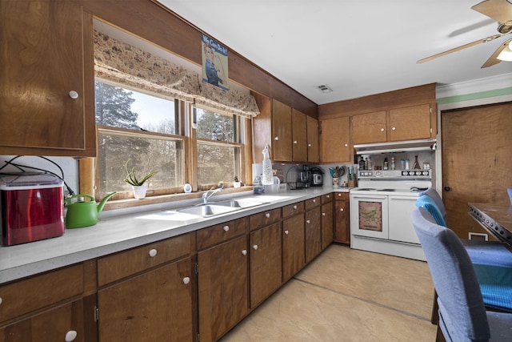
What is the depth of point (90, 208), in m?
1.265
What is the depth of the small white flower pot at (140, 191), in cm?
174.7
